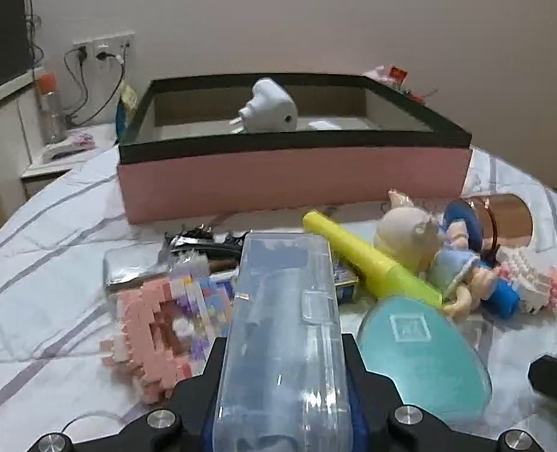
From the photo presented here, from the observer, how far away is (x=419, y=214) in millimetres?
200

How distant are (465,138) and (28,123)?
1282 millimetres

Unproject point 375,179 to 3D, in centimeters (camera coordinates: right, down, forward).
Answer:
(7.5, -3.7, 28.1)

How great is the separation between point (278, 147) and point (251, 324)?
0.17m

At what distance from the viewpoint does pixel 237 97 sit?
44.2 centimetres

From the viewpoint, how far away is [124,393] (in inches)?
5.47

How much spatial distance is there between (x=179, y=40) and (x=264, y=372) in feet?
4.53

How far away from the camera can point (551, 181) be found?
1.89 meters

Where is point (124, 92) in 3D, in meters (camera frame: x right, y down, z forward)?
(-0.529, -0.469, 1.153)

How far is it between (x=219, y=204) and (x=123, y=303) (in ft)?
0.41

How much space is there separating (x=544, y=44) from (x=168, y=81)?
1954 millimetres

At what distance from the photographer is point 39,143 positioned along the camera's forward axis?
1117mm

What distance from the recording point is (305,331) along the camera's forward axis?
0.10 m

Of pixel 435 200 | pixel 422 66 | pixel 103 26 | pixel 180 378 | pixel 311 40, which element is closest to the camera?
pixel 180 378

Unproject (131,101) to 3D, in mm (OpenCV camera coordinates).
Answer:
(-511, -442, 1180)

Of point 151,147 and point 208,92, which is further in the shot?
point 208,92

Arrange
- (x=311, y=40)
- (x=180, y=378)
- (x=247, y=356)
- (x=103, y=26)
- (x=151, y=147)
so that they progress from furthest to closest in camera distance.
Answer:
(x=311, y=40) → (x=103, y=26) → (x=151, y=147) → (x=180, y=378) → (x=247, y=356)

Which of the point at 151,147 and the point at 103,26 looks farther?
the point at 103,26

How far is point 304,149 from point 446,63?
60.14 inches

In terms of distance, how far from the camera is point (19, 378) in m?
0.14

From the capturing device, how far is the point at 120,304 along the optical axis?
0.15m

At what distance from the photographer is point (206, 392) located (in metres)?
0.09

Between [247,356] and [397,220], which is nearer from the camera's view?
[247,356]
